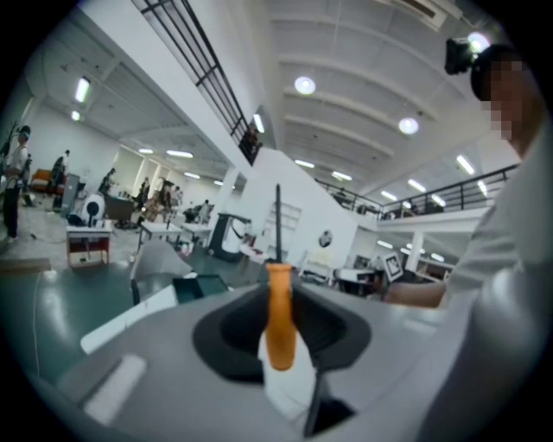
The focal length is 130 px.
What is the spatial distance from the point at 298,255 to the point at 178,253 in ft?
9.994

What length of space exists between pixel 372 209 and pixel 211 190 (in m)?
7.283

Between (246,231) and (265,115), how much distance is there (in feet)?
13.061

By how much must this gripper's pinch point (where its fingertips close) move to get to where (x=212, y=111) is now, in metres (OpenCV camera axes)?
(-1.133, -1.946, 1.617)

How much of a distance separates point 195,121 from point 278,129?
4.269 m

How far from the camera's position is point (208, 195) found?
5419 millimetres

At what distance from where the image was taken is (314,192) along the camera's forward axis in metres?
3.804

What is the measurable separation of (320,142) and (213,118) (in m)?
5.293

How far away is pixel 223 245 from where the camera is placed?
2.727 meters

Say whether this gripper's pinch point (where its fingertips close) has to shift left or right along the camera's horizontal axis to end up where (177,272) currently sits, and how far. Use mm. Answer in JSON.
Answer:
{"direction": "left", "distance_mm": 816}

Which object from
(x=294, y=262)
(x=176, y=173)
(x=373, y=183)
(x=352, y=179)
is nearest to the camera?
(x=294, y=262)

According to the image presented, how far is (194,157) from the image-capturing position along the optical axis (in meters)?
3.773

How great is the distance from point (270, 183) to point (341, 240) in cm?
278.5

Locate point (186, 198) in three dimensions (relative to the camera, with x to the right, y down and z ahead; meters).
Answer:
(-4.364, -1.051, 5.488)

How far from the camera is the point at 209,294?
0.481 metres

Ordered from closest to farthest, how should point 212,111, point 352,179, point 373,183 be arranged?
point 212,111, point 373,183, point 352,179

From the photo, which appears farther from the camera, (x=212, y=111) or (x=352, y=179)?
(x=352, y=179)

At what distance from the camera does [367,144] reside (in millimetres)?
4420

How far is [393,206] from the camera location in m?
4.473

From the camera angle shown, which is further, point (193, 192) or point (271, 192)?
point (193, 192)

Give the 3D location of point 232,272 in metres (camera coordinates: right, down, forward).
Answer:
(-0.882, 1.029, 2.426)

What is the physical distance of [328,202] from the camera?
3.753 meters

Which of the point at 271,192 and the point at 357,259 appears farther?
the point at 357,259

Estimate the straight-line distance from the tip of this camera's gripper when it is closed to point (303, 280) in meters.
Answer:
3.391

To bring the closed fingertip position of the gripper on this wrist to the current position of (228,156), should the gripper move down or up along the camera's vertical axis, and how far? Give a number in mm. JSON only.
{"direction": "up", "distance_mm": 1549}

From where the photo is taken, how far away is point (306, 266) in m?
3.675

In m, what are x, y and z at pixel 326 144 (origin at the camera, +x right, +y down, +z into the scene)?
(2.373, -3.707, 5.590)
